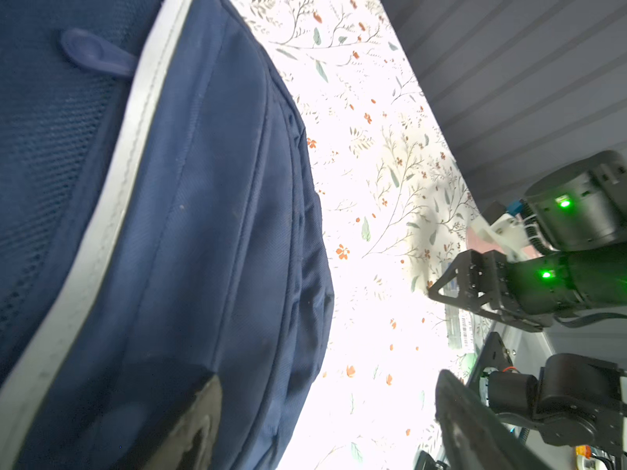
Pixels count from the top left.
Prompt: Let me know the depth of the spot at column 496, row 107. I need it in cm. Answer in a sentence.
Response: The distance between the lens and the spot at column 496, row 107 is 48.9 cm.

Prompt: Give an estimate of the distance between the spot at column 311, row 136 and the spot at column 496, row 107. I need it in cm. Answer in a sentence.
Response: The straight-line distance between the spot at column 311, row 136 and the spot at column 496, row 107 is 41.0 cm.

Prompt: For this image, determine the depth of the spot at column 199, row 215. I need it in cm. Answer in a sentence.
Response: In camera coordinates, the spot at column 199, row 215 has a depth of 11.0 cm.

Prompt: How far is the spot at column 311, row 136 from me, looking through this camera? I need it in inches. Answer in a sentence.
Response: The spot at column 311, row 136 is at a depth of 12.4 in.

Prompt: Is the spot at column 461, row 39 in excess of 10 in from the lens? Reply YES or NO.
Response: YES

